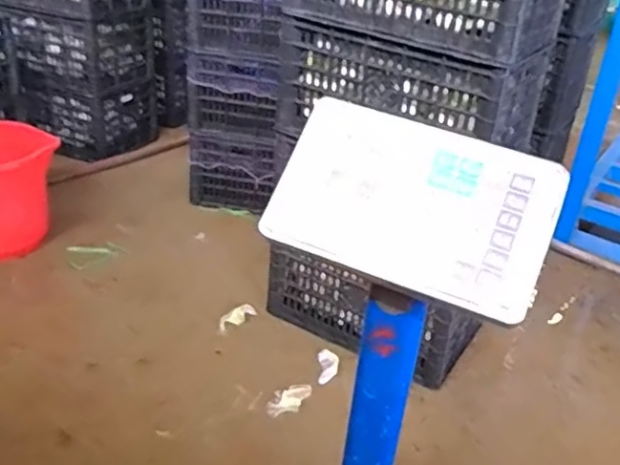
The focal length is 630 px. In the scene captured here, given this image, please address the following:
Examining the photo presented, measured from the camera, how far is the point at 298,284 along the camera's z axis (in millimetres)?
1413

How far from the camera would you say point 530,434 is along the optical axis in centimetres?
107.3

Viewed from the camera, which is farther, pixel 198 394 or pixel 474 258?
pixel 198 394

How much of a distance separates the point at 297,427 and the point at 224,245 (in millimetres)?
679

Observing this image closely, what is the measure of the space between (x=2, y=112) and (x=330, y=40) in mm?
1304

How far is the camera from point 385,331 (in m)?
0.614

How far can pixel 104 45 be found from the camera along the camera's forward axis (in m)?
2.092

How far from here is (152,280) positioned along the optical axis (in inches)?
64.73

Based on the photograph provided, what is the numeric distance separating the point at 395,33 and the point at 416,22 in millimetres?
44

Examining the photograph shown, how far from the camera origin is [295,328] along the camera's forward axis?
4.625 ft

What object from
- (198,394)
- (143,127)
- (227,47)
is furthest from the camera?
(143,127)

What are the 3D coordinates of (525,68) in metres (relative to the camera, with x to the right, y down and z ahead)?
(0.367, -0.280, 1.027)

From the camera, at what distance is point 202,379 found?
4.211 feet

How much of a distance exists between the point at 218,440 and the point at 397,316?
66.8 cm

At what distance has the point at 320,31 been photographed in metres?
1.125

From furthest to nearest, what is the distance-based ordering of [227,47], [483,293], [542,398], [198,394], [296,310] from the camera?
[227,47] > [296,310] > [198,394] > [542,398] > [483,293]

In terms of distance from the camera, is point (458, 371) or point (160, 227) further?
point (160, 227)

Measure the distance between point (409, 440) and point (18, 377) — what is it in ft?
2.494

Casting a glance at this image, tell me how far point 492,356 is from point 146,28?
173.6 centimetres

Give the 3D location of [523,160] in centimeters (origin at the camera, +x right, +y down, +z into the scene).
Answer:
(18.7, -6.3, 52.9)

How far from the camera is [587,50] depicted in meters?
1.399

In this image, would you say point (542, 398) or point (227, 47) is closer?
point (542, 398)

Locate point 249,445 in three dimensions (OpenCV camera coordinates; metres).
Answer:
(-0.103, 0.377, 1.138)
